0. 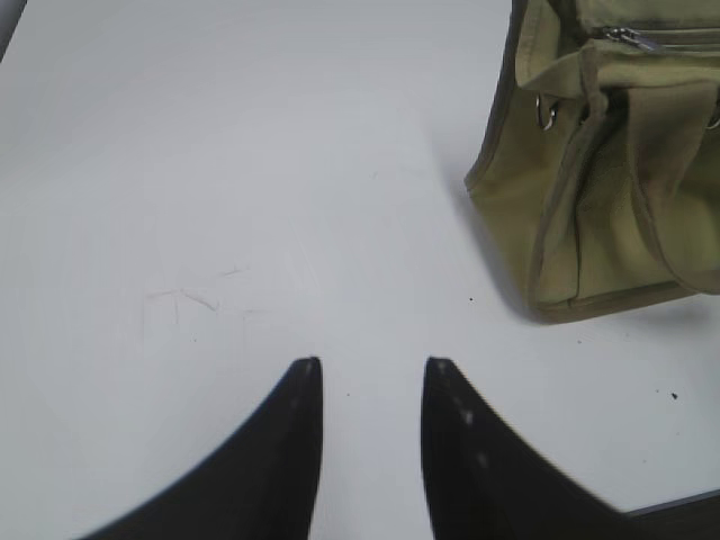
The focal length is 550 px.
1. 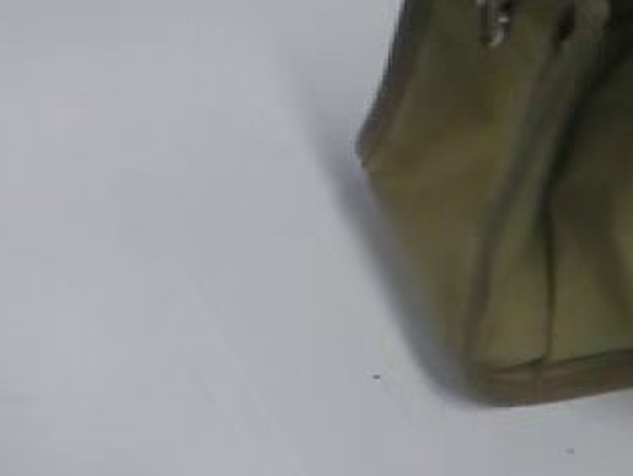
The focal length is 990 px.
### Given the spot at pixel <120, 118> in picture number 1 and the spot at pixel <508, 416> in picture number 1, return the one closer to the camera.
the spot at pixel <508, 416> in picture number 1

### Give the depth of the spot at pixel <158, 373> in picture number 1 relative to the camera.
42.3 cm

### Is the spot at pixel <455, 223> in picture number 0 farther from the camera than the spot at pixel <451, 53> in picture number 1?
yes

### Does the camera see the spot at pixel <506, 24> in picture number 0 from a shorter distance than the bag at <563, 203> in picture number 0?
no

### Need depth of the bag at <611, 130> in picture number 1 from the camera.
36.2 cm

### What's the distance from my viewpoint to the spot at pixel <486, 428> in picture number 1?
41.7 cm

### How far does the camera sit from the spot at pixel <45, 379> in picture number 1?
41.6 cm

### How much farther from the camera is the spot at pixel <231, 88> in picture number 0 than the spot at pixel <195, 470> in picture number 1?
24.3 cm

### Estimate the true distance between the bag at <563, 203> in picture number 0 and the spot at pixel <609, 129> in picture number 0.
5.3 cm

